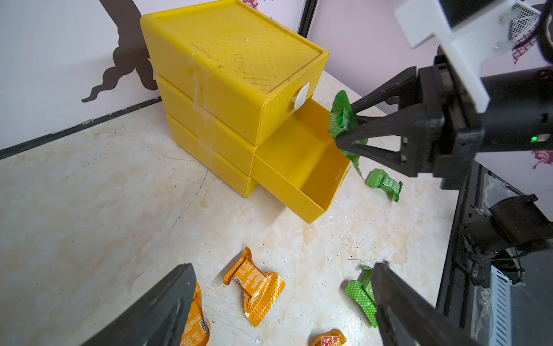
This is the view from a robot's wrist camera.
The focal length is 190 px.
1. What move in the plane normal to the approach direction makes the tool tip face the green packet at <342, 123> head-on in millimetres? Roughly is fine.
64 millimetres right and 36 millimetres up
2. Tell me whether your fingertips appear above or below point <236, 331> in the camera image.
above
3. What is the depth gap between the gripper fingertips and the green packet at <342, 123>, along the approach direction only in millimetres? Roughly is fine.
~129 millimetres
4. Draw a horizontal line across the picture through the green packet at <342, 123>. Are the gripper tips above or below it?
below
